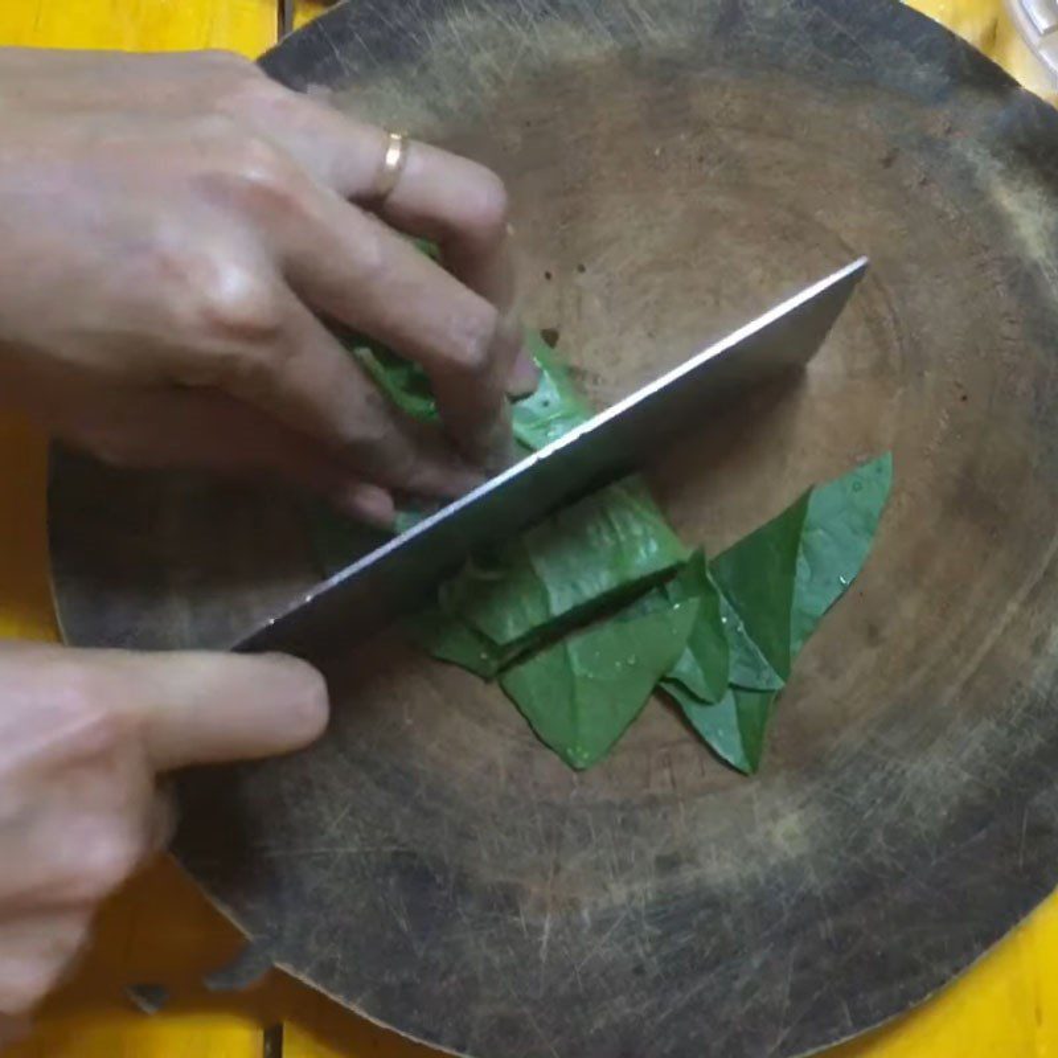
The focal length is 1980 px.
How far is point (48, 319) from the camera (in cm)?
45.6
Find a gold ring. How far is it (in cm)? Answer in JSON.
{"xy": [390, 165], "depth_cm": 47.8}
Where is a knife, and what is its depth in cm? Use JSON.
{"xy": [557, 475], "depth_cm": 52.6}
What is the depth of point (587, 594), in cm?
54.4
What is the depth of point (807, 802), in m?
0.536
